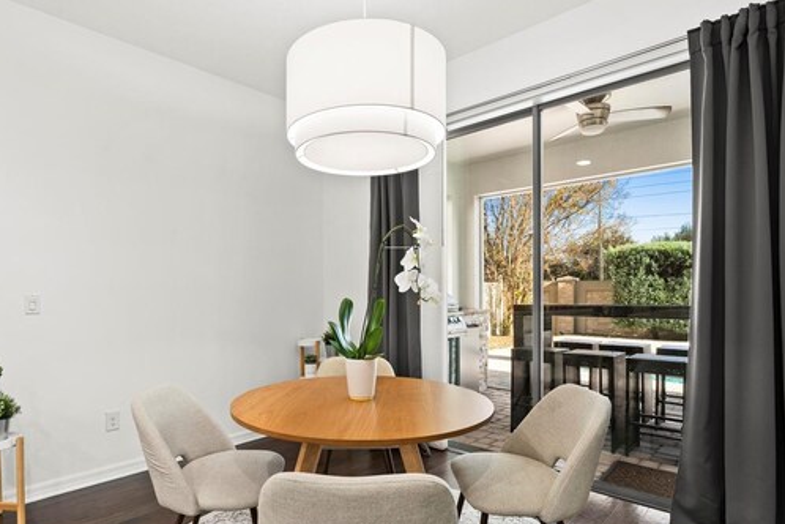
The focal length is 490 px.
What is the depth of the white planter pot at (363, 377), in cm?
195.6
